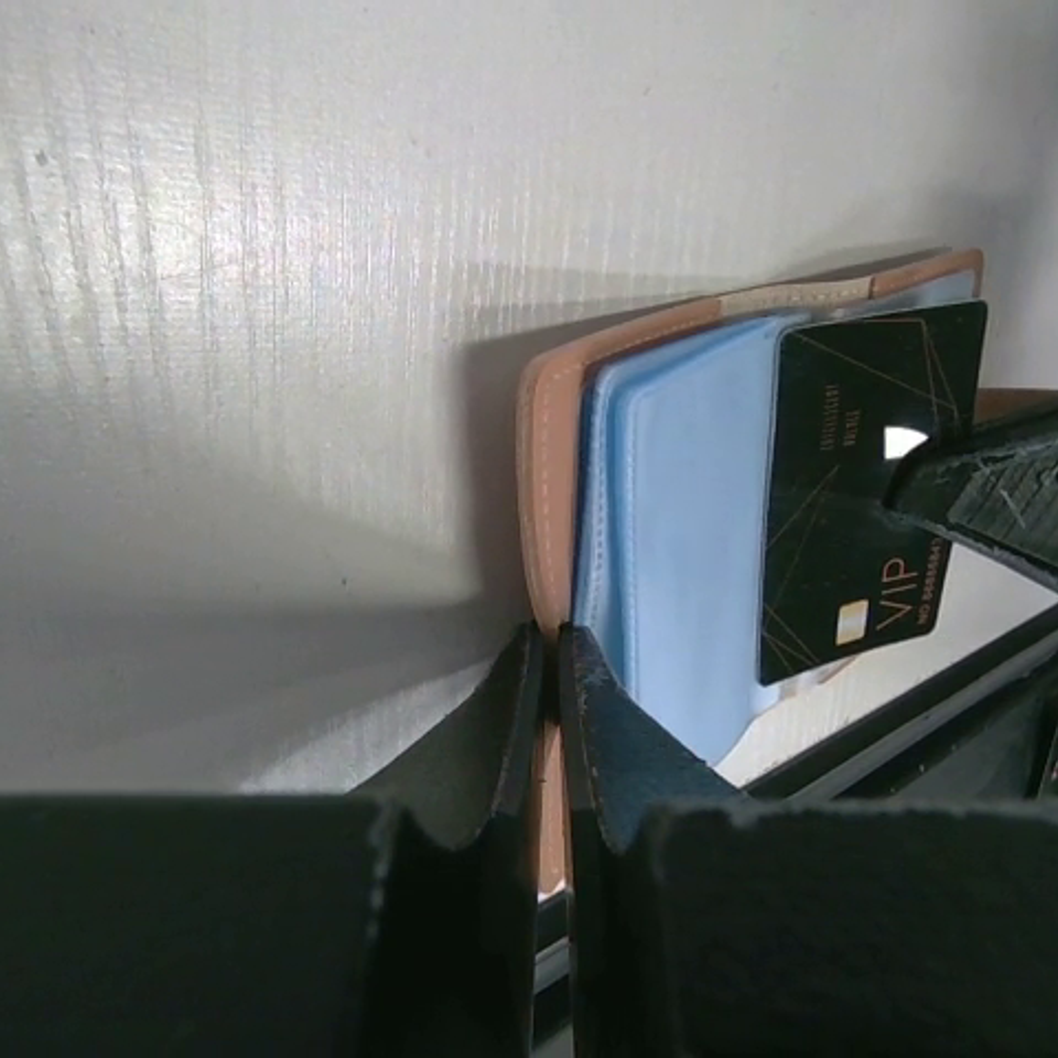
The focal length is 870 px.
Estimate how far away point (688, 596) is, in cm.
16.4
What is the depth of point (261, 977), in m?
0.029
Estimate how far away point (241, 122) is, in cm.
9.6
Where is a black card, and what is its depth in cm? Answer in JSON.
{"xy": [867, 386], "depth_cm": 18.3}
